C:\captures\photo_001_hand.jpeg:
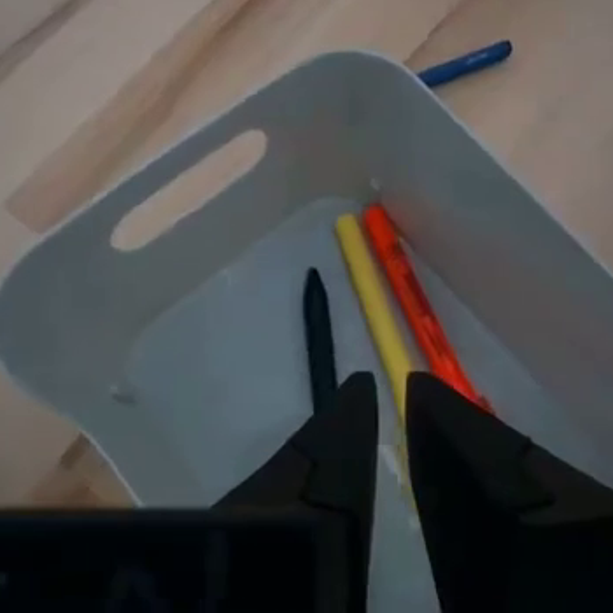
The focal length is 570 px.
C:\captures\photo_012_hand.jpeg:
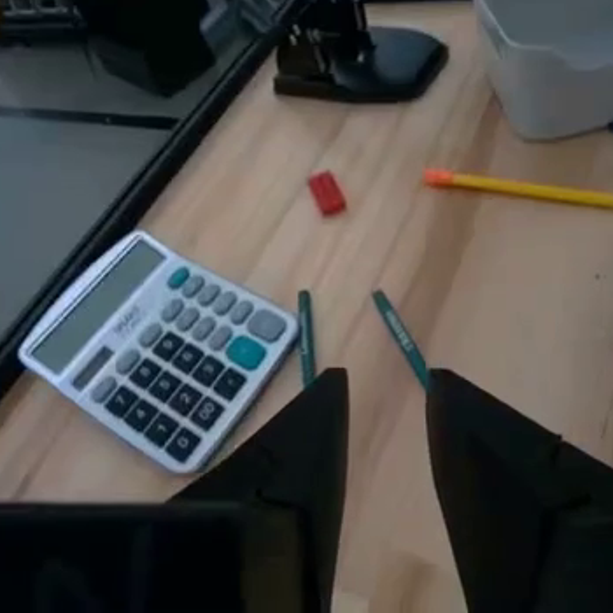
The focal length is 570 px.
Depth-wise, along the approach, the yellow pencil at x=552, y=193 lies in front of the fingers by 28.7 cm.
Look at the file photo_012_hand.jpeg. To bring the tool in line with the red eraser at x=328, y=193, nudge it left.
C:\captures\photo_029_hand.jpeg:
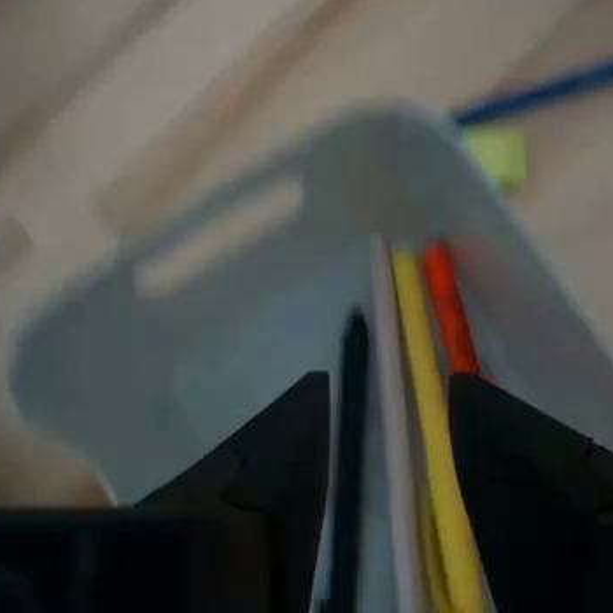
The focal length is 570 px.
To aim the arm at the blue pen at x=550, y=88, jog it 7.0 cm to the right and 5.9 cm up.
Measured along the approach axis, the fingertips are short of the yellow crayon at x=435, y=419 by 5.9 cm.
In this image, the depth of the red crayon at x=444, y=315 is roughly 20.0 cm.
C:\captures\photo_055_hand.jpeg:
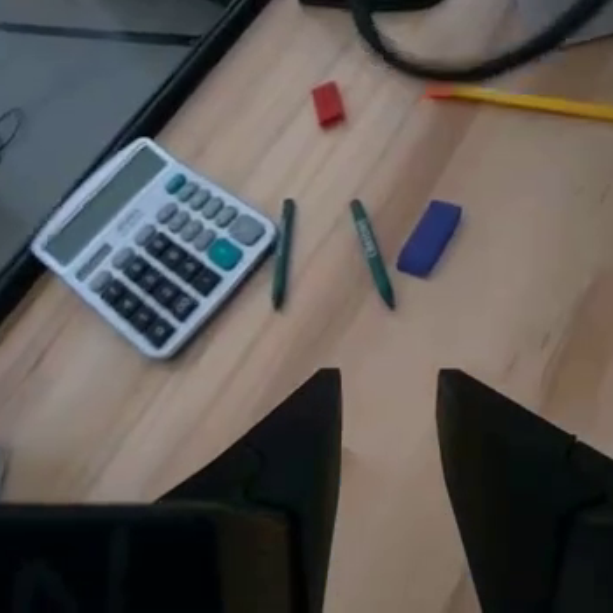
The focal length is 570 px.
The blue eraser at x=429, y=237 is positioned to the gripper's right.
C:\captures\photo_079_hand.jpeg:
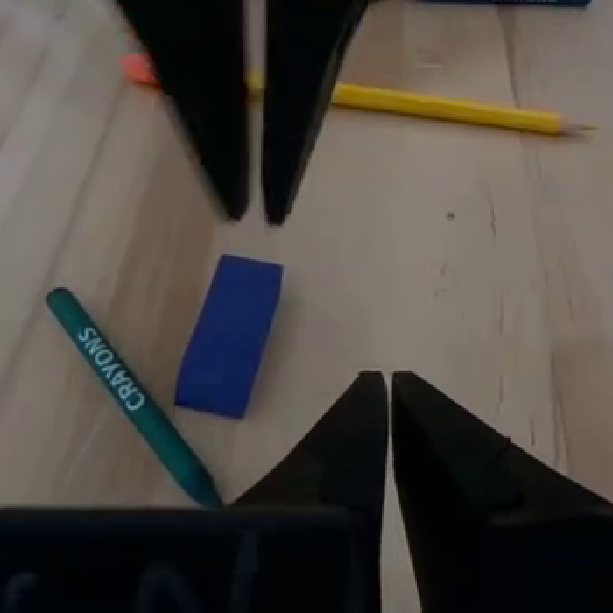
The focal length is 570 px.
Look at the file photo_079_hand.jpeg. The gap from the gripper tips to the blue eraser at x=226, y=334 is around 7.4 cm.
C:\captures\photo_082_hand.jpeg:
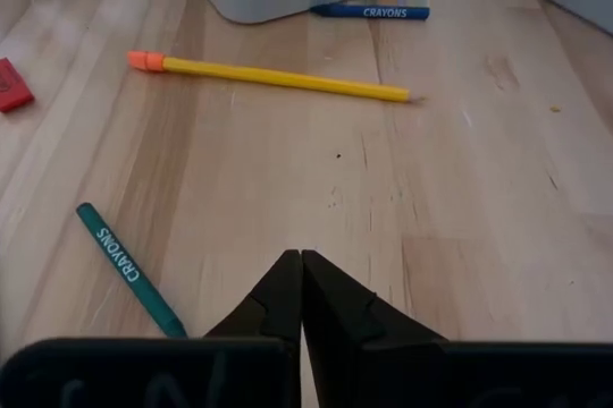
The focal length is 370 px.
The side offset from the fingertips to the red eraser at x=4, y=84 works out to 17.2 cm to the left.
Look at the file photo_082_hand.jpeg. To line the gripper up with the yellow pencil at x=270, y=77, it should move 1.2 cm to the left and 5.3 cm up.
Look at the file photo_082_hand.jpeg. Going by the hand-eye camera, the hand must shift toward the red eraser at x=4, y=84 up.
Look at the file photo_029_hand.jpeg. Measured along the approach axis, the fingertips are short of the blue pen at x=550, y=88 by 14.1 cm.
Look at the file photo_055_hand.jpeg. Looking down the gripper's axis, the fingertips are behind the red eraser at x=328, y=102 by 36.3 cm.
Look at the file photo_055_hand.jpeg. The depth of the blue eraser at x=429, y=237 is 33.4 cm.
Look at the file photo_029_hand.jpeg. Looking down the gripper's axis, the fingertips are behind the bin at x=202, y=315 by 9.7 cm.
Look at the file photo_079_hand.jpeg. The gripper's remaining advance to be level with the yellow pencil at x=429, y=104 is 14.2 cm.
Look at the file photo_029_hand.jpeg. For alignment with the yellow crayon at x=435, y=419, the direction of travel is right.
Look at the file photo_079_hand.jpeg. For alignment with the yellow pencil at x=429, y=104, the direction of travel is right.
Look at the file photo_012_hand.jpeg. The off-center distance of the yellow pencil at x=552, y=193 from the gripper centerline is 12.8 cm to the right.
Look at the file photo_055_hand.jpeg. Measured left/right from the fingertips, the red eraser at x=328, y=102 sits 2.5 cm to the left.
